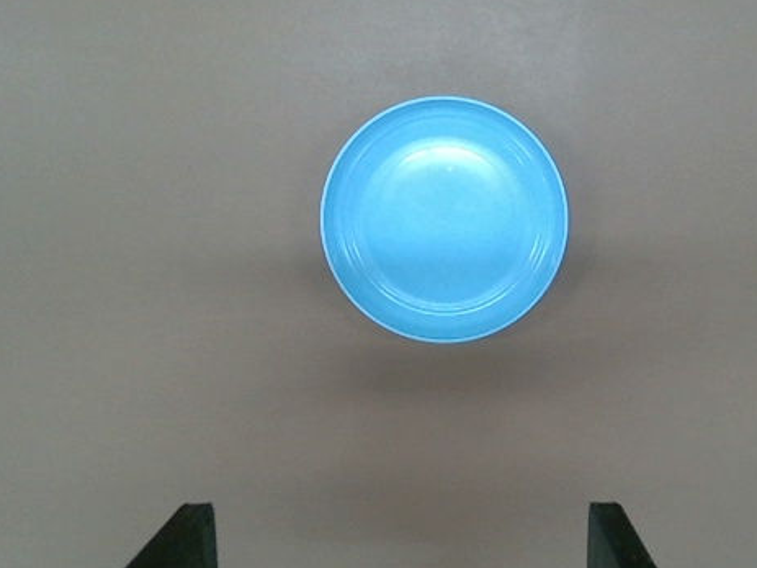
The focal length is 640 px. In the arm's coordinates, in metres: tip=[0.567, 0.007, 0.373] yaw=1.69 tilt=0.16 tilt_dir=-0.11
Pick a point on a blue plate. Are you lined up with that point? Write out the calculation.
Blue plate: at (443, 197)
Where the gripper would land: (447, 243)
Error right in the picture ≈ -0.002 m
Error up in the picture ≈ 0.039 m
Picture right, in the arm's axes = (cos(yaw), sin(yaw)) = (cos(1.69), sin(1.69)) = (-0.119, 0.993)
Picture up, in the arm's axes = (-sin(yaw), cos(yaw)) = (-0.993, -0.119)
Move = error right * picture right + error up * picture up = -0.002 * (-0.119, 0.993) + 0.039 * (-0.993, -0.119) = (-0.038, -0.007) m
Goal = tip + move = (0.567, 0.007) + (-0.038, -0.007) = (0.529, 0.000) m
Length of the move = sqrt((-0.038)^2 + (-0.007)^2) = 0.039 m
Lined up (within 0.02 m)? 0.039 >= 0.02, so no
